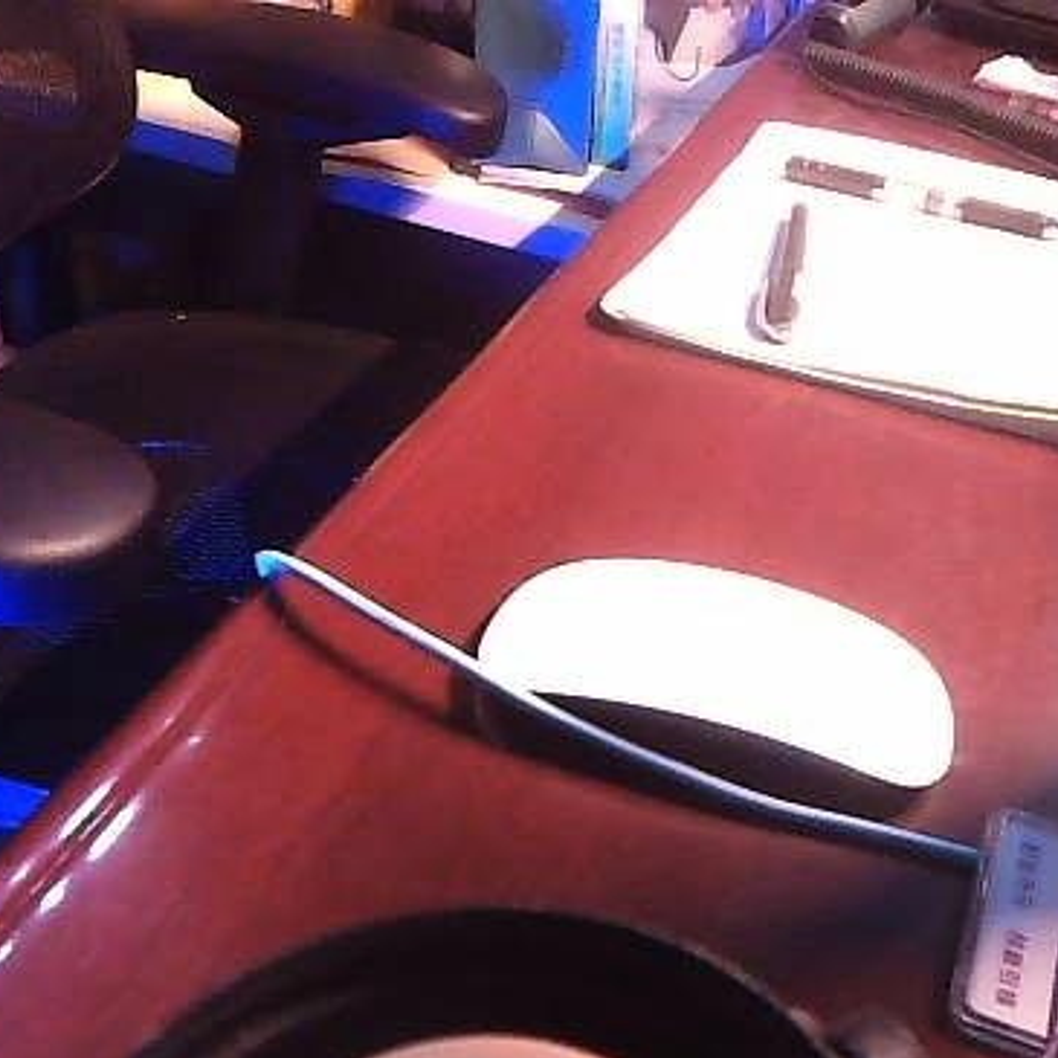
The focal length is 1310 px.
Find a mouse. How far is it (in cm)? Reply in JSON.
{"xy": [682, 653], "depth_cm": 31.5}
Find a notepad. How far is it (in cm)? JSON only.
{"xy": [1053, 334], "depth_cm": 52.4}
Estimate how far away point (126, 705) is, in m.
0.660
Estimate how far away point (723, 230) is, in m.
0.570
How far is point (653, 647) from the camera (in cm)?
31.4
